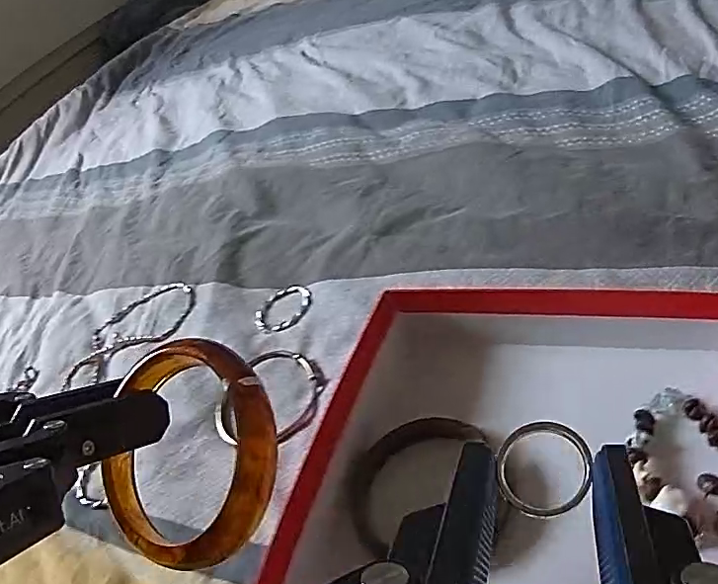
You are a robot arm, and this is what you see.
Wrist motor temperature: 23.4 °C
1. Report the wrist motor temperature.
23.4 °C
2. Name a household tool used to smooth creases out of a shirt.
An iron
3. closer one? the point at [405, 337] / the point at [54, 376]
the point at [405, 337]
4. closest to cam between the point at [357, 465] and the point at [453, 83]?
the point at [357, 465]
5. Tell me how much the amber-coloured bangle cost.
Can't tell from the photo.
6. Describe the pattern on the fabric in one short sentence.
The fabric has wide grey and white stripes, with rows of white dashed lines along some of them.
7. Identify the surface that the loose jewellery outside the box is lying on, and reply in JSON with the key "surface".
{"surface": "cloth bedspread"}
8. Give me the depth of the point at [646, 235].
32.8 centimeters
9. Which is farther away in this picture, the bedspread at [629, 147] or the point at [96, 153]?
the point at [96, 153]
